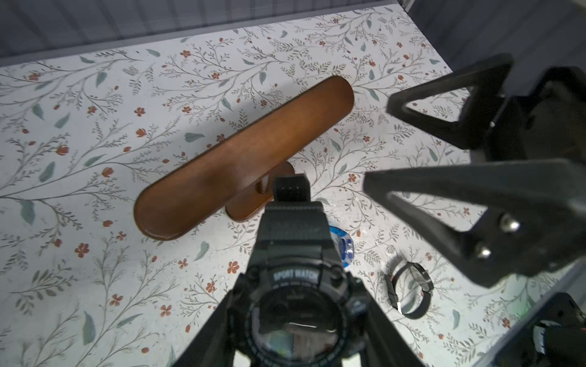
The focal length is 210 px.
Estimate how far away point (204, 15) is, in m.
0.436
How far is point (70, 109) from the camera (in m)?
0.331
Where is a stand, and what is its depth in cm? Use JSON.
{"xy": [244, 152], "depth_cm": 18.5}
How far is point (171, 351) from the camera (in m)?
0.252
